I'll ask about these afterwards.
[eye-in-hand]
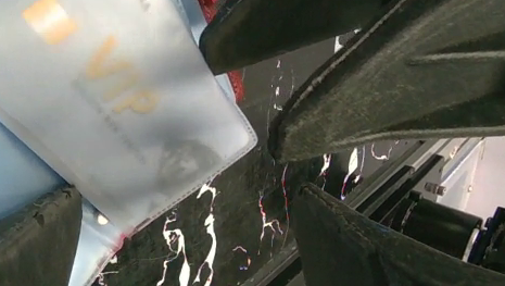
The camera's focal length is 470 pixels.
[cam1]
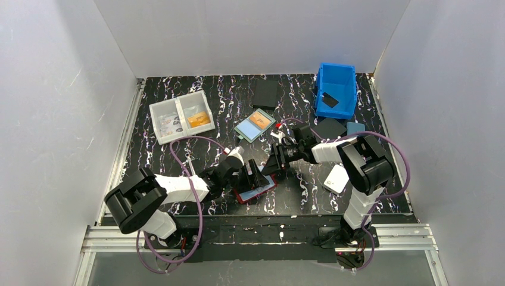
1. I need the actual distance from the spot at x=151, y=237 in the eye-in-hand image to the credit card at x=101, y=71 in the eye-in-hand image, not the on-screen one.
80mm
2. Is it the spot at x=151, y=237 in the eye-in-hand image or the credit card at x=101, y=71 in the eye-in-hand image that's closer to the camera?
The credit card at x=101, y=71 in the eye-in-hand image
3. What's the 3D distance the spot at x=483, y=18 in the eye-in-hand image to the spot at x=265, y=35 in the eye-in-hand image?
54mm
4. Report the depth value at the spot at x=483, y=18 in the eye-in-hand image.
113mm
